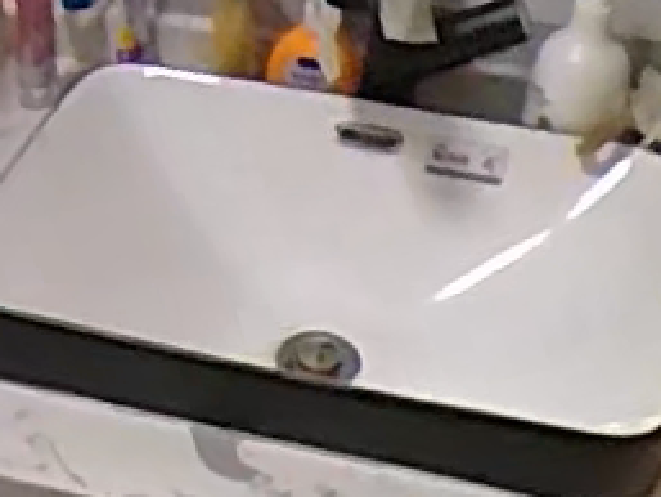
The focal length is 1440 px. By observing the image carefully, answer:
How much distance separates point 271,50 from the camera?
1.021 m

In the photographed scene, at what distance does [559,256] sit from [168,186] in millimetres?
267

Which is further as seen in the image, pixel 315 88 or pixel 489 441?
pixel 315 88

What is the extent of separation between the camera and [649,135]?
3.285 ft

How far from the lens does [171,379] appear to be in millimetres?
808

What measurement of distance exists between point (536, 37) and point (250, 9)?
200 mm

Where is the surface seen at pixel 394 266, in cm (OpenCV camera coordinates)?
(4.3, 1.2, 99.0)

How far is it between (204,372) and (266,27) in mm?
308

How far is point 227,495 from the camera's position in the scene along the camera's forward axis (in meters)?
0.794

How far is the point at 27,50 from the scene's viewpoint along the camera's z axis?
98.3cm

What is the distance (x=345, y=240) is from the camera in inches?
39.03

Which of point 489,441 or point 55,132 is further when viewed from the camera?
point 55,132

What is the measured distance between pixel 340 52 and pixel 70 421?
13.56 inches

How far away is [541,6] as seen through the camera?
101.8 centimetres

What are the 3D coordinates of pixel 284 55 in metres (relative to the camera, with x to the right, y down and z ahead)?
(-0.033, -0.137, 1.020)

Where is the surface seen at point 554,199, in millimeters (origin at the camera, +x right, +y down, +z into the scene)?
(151, -33, 999)

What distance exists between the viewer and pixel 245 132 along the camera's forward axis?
0.988 meters

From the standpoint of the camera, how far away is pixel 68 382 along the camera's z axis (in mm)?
817

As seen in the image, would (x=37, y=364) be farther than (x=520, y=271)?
No

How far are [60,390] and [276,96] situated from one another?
0.282m

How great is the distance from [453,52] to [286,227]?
0.168m
